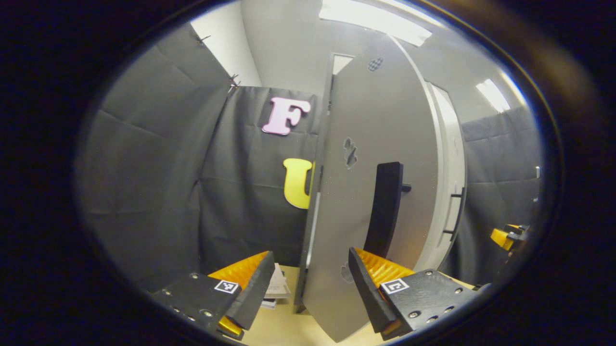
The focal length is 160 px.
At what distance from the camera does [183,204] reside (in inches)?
23.90

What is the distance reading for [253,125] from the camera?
3.162 feet

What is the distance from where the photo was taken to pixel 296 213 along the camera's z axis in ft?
3.02

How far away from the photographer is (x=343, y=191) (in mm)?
255

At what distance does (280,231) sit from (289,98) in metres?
1.10

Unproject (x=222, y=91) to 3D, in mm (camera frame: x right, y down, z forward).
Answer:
(-624, -711, 843)

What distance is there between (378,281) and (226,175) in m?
0.95

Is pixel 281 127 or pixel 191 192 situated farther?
pixel 281 127

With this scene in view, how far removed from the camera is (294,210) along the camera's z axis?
0.92m

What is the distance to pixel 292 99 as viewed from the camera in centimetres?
107.6

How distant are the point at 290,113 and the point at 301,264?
106.4 cm

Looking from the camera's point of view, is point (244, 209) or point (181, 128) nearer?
point (181, 128)

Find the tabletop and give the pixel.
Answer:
[284, 327]

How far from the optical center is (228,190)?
83.8 cm

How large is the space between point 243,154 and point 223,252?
2.410 feet

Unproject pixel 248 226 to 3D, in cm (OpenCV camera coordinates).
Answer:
(-35.5, 34.6, 83.8)

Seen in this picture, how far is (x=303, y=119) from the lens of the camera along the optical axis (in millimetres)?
1057

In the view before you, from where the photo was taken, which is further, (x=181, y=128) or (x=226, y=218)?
(x=226, y=218)

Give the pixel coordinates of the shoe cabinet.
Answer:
(445,158)
